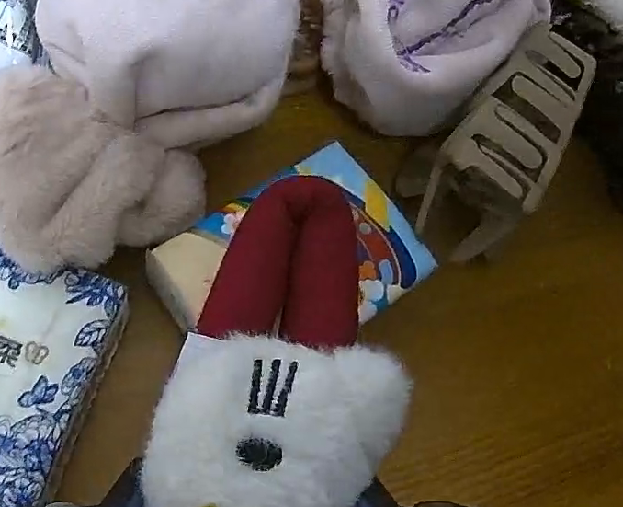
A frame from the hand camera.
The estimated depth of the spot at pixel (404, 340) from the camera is twenty-two centimetres.
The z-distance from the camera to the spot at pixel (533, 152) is twenty centimetres.
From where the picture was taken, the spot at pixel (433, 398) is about twenty-one centimetres away.
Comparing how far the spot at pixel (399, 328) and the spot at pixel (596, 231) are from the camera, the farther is the spot at pixel (596, 231).
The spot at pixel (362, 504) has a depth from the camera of twelve centimetres.
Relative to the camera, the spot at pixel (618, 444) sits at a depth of twenty-two centimetres.
